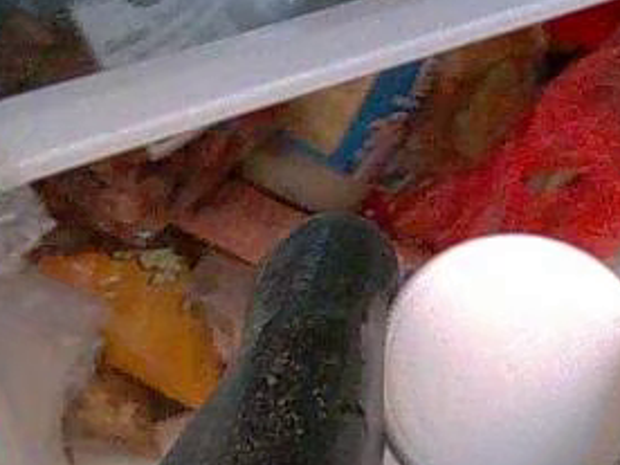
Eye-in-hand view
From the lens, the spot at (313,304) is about 0.082 m away.
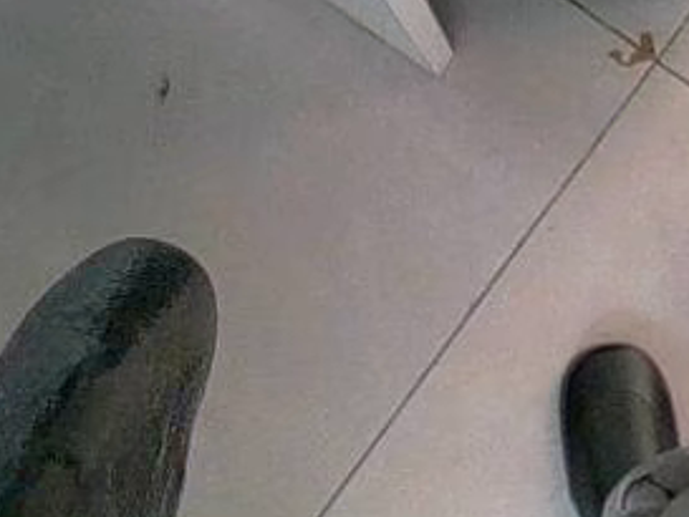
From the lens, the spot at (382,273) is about 0.650 m away.
